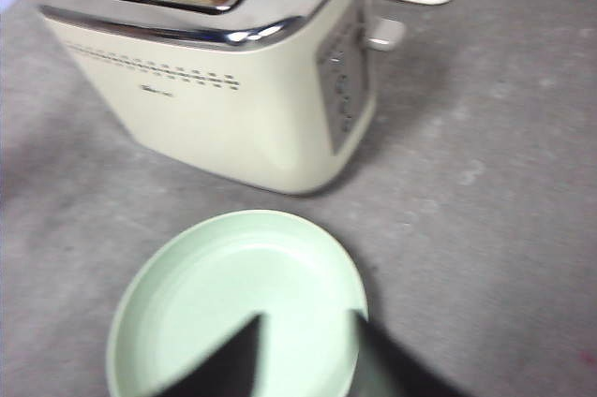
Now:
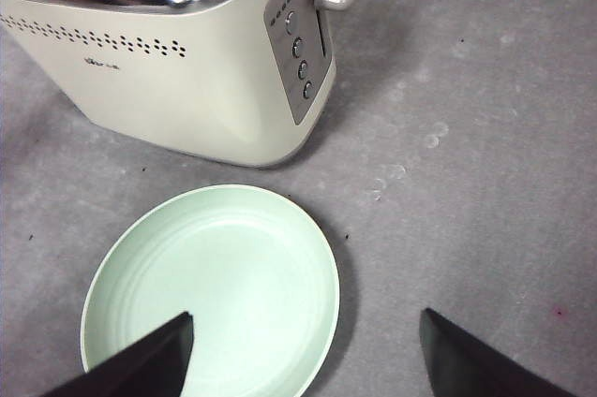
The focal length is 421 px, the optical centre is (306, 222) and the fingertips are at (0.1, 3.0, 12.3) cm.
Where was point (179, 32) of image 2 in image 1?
[235, 67]
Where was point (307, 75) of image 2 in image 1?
[348, 110]
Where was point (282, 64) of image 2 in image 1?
[326, 99]
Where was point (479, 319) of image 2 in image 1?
[506, 361]
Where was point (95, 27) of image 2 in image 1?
[155, 58]
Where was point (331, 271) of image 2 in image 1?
[358, 301]
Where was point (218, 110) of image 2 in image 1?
[261, 140]
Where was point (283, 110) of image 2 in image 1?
[322, 142]
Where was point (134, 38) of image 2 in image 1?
[191, 71]
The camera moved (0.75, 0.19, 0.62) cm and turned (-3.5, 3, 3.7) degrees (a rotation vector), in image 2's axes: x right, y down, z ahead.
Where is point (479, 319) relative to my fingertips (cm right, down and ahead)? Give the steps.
In image 1: (506, 361)
Lens distortion: small
Corrected for the turn = (506, 361) rotated by (3.5, -3, -3.7) degrees = (484, 318)
Shift in x = 484 - 479 = 5 px, too small to triangulate
Estimated depth ≈ 30.3 cm
Right of the camera ≈ 12.3 cm
Down from the camera ≈ 7.0 cm
Offset = (right, down, depth) - fingertips = (12.3, 7.0, 30.3) - (0.1, 3.0, 12.3) = (12.2, 4.0, 18.0) cm
Would the fingertips close on that exact spot? no
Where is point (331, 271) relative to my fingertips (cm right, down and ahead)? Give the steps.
In image 1: (358, 301)
Lens distortion: small
Corrected for the turn = (358, 301) rotated by (3.5, -3, -3.7) degrees = (339, 272)
Shift in x = 339 - 331 = 8 px, too small to triangulate
Estimated depth ≈ 31.4 cm
Right of the camera = (x - centre x) · depth / focal length = (331 - 306) · 31.4 / 421 = 1.9 cm
Down from the camera = (y - centre y) · depth / focal length = (271 - 222) · 31.4 / 421 = 3.7 cm
Offset = (right, down, depth) - fingertips = (1.9, 3.7, 31.4) - (0.1, 3.0, 12.3) = (1.8, 0.7, 19.1) cm
Would the fingertips close on that exact spot? no
